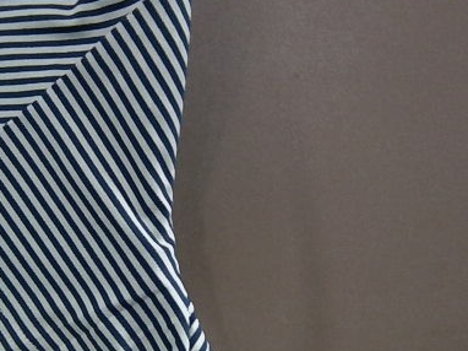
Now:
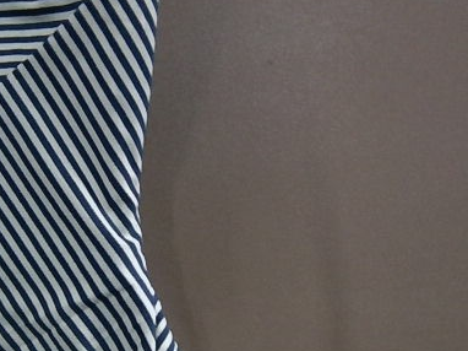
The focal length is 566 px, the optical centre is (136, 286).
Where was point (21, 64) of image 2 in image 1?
[60, 79]
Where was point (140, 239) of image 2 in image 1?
[173, 244]
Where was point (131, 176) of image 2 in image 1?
[166, 185]
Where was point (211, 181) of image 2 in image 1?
[240, 188]
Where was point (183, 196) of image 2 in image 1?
[213, 203]
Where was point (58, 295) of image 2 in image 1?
[96, 297]
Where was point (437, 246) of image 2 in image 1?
[457, 249]
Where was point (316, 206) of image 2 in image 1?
[341, 212]
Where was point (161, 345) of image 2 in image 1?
[194, 344]
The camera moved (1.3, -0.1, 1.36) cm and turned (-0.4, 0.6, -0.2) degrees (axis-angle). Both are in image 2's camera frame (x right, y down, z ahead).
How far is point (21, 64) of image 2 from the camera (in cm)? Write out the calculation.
In image 1: (60, 79)
Lens distortion: small
With the camera's turn undone = (60, 79) rotated by (0.4, -0.6, 0.2) degrees = (54, 74)
Parallax in x = 54 − 21 = 33 px
Pixels from centre = 54 − 136 = -82 px
Depth = (focal length × move right − pixels from centre × move ahead) / parallax = (566 × 1.3 − (-82) × 1.36) / 33 = (735.8 − (-111.52)) / 33 = 847.32 / 33 = 25.7 cm
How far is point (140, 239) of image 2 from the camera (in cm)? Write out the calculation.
In image 1: (173, 244)
Lens distortion: small
With the camera's turn undone = (173, 244) rotated by (0.4, -0.6, 0.2) degrees = (167, 240)
Parallax in x = 167 − 140 = 27 px
Pixels from centre = 167 − 136 = 31 px
Depth = (focal length × move right − pixels from centre × move ahead) / parallax = (566 × 1.3 − 31 × 1.36) / 27 = (735.8 − 42.16) / 27 = 693.64 / 27 = 25.7 cm
